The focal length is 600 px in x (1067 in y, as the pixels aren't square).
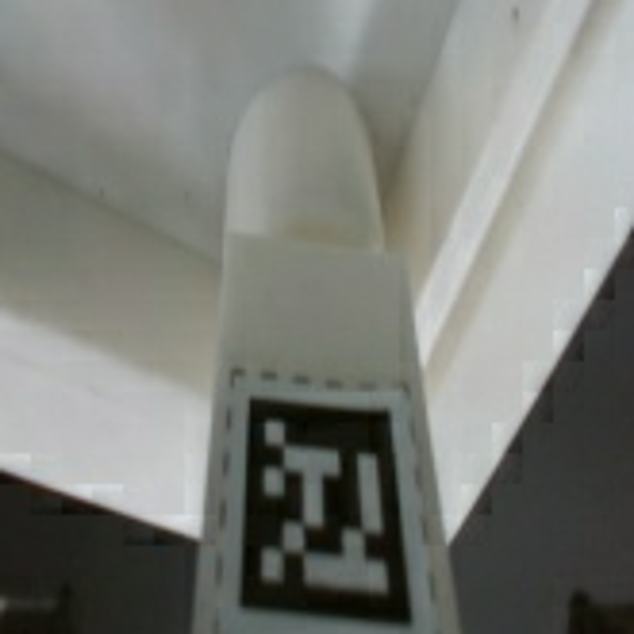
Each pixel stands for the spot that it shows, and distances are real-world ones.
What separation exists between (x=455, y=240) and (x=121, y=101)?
70 millimetres

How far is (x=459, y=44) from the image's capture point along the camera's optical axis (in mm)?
121

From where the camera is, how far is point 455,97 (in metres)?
0.119

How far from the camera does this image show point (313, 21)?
12.3 centimetres

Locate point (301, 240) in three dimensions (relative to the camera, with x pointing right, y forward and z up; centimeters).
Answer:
(-0.3, 10.3, 0.7)

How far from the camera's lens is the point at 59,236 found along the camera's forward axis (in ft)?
0.408

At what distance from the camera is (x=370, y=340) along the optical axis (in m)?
0.094

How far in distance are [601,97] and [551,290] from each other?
2.3 centimetres

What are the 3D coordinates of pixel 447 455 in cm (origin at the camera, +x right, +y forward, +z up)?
(2.9, 13.5, -1.7)

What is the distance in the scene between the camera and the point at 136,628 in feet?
0.660

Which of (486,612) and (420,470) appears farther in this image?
(486,612)

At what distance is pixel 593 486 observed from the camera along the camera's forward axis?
0.625 feet

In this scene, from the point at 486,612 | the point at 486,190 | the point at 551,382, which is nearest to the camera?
the point at 486,190

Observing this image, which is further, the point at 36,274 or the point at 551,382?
the point at 551,382

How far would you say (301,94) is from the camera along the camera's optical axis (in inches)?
4.83

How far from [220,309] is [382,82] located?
0.053 m

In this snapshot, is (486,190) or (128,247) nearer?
(486,190)

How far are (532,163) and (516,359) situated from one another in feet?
0.085

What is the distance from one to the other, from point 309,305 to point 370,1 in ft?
0.149

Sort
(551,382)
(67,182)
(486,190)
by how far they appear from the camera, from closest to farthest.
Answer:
(486,190) → (67,182) → (551,382)

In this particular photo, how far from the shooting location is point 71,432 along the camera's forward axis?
0.409 ft

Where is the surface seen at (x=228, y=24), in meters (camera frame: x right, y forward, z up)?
(-0.018, 0.121, 0.033)

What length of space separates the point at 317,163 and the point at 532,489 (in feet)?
0.361
